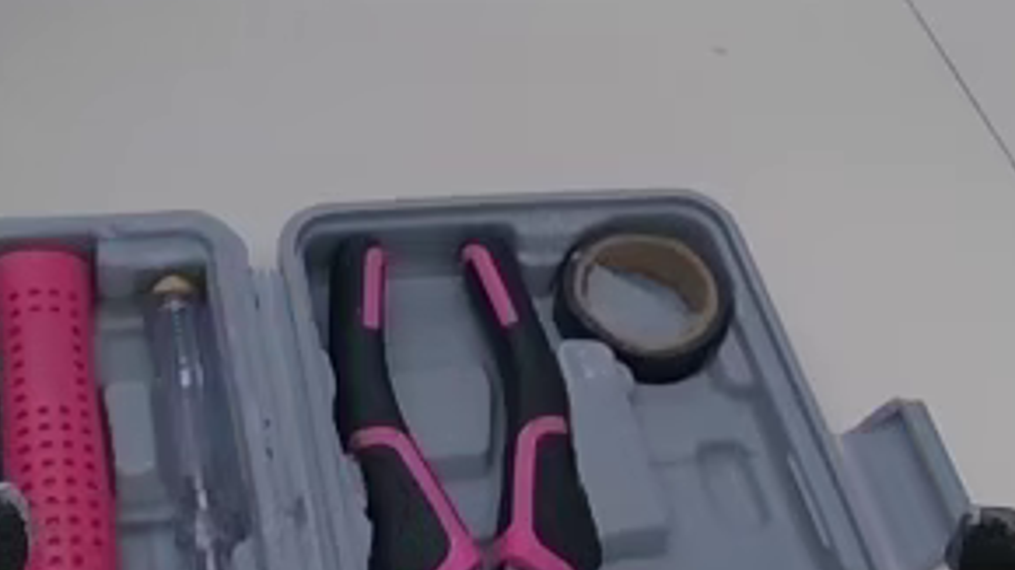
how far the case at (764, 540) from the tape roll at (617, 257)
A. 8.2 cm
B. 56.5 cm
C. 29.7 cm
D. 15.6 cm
A
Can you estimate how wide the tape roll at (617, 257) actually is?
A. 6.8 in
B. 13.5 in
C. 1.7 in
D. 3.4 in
C
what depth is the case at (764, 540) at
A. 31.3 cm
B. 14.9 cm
A
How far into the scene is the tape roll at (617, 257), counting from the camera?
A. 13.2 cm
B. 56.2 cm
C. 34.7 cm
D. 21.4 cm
C
